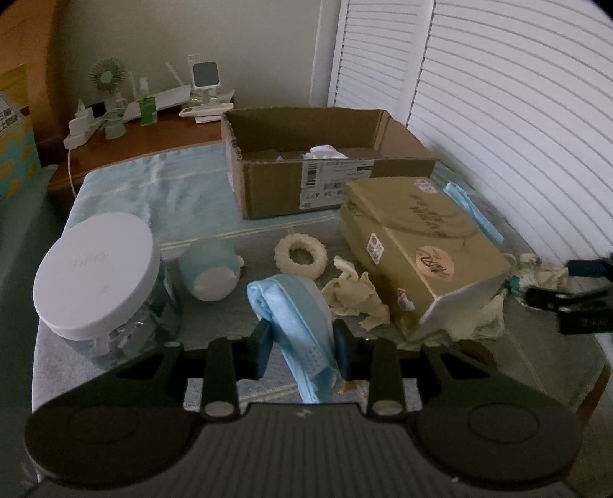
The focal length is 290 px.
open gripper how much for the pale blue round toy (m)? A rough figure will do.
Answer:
Looks like 0.04m.
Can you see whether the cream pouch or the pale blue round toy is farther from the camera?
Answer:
The cream pouch is deeper.
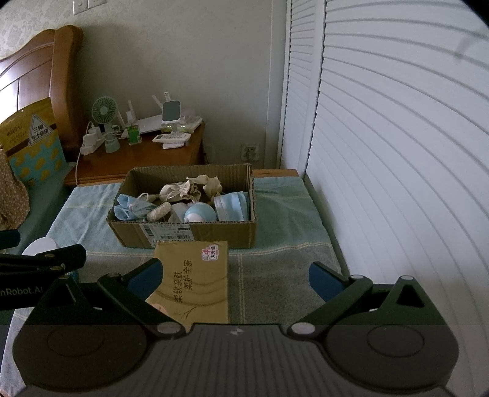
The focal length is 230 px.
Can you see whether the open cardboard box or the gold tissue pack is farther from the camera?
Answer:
The open cardboard box is deeper.
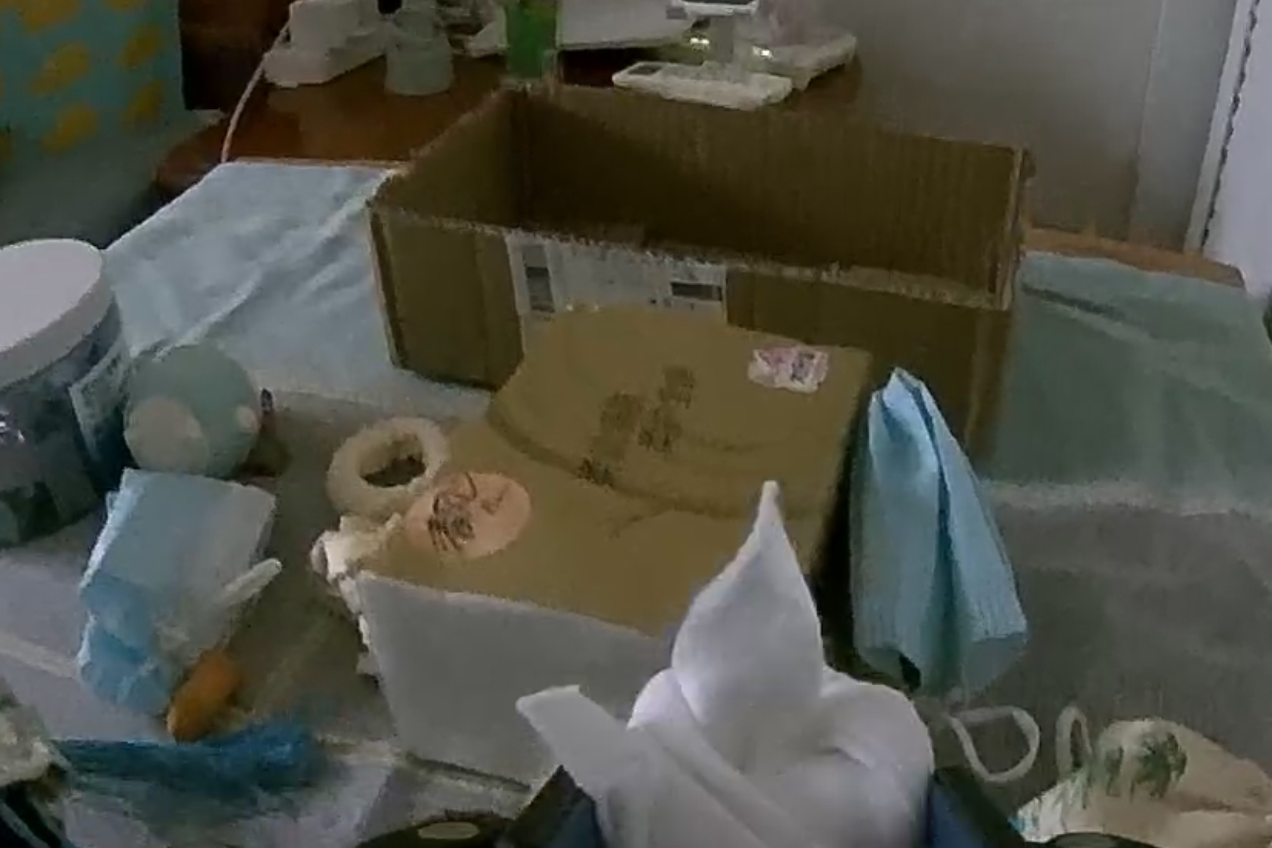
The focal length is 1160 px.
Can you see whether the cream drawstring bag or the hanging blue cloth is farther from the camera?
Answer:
The hanging blue cloth is deeper.
